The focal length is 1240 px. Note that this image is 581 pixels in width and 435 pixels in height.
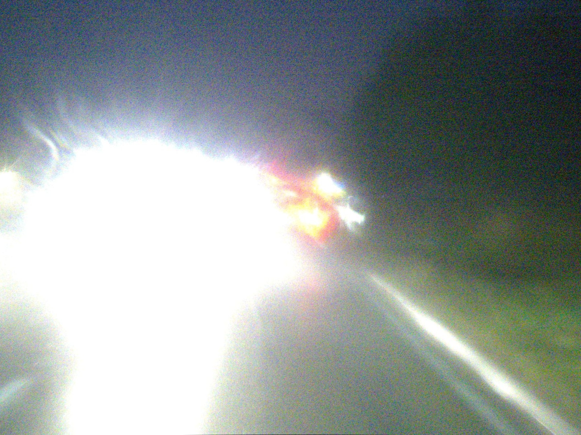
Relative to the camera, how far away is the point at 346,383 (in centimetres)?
964

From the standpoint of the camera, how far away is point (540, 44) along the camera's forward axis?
1158 inches

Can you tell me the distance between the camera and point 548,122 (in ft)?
95.6

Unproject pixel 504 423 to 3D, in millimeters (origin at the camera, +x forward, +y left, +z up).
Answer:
(8332, -1429, -1368)

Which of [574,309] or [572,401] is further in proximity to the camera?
[574,309]

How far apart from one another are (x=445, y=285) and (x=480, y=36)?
14.7m

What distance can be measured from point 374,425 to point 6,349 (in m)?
5.11

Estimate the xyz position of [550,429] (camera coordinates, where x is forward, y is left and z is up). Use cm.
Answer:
(819, -171, -139)

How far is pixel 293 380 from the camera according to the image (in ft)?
32.2

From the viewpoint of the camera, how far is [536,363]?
934 cm

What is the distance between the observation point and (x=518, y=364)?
33.3ft

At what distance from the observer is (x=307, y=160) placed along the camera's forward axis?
2717 cm

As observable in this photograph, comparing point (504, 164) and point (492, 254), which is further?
point (504, 164)

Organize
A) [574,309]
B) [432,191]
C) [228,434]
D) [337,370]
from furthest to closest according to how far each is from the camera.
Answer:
[432,191], [574,309], [337,370], [228,434]

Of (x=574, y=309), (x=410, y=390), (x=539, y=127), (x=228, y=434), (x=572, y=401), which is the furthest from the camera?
(x=539, y=127)

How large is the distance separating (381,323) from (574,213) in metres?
13.8

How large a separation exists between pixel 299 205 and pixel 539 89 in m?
6.72

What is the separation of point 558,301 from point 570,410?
569 cm

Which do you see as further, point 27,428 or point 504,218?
point 504,218

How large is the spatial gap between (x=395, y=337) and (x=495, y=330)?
67.0 inches

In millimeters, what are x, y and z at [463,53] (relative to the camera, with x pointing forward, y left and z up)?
(29657, -4122, 3895)

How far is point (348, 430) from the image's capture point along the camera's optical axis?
7.91m

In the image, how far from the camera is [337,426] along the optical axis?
7.98 m
